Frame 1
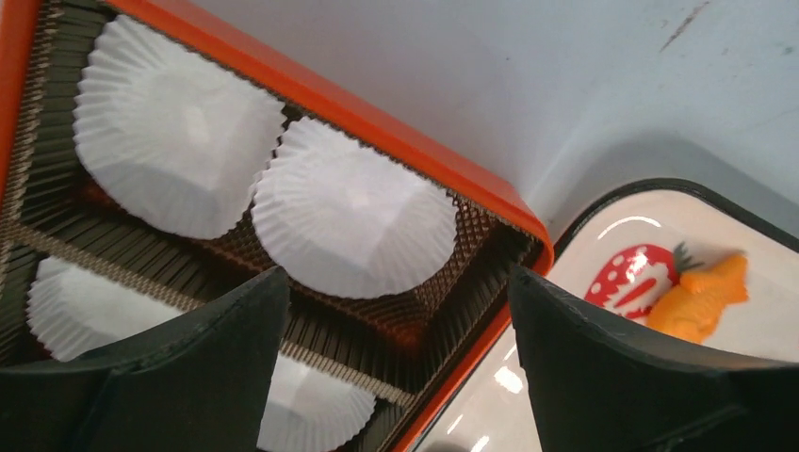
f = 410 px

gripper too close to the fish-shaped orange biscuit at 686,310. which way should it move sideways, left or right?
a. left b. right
a
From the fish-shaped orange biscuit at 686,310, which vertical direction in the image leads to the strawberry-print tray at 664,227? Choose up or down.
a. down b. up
b
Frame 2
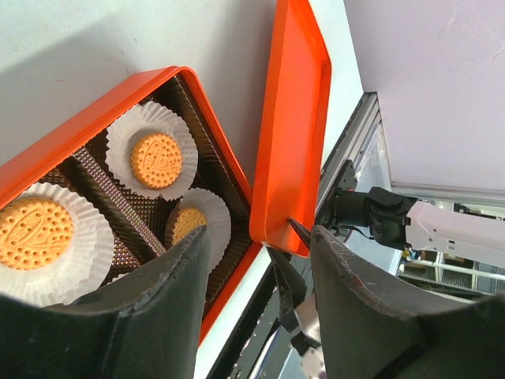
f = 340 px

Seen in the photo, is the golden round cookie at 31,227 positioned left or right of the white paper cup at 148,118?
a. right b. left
b
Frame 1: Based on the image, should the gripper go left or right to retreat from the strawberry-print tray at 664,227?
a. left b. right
a
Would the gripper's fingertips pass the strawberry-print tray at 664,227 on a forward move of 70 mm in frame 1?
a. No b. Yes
b
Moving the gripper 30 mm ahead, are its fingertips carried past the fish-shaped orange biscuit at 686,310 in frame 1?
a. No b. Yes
b
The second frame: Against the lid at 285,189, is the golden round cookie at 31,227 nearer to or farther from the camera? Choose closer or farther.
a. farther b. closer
b
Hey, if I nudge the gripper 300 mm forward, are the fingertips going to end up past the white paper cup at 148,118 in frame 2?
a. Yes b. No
a
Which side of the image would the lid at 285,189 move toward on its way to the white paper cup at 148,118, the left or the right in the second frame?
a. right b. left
b
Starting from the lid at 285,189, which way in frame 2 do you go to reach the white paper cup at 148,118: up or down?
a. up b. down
a
